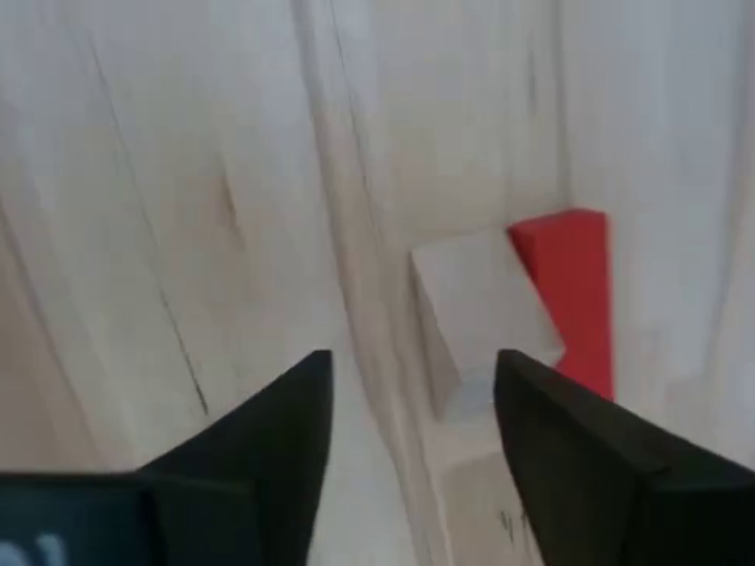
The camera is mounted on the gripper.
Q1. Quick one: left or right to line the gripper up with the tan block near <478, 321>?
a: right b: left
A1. a

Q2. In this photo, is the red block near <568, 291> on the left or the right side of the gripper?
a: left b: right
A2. b

